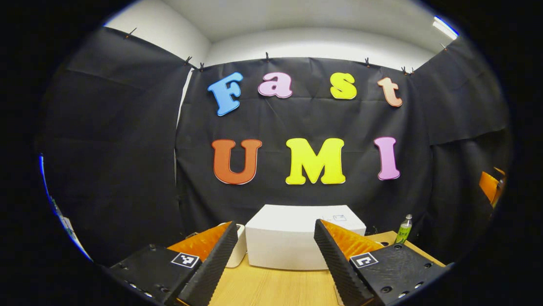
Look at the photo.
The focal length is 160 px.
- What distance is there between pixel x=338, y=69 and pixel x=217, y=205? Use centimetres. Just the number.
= 129.8
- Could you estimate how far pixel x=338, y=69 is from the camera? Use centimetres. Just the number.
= 89.7
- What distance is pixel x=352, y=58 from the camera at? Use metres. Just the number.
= 1.080
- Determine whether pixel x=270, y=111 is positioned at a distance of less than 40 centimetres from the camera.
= Nope
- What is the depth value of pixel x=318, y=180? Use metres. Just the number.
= 0.808
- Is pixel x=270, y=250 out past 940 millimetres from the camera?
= Nope
